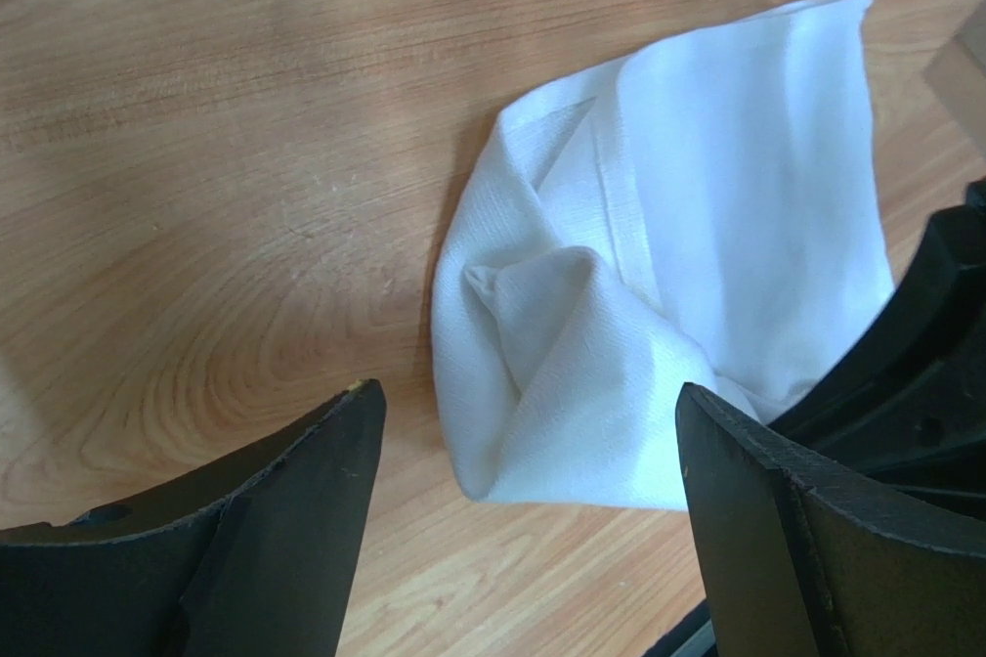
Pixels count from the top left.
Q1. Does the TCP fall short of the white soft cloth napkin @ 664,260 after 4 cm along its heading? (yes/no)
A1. Yes.

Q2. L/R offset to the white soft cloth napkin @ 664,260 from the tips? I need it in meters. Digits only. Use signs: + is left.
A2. -0.047

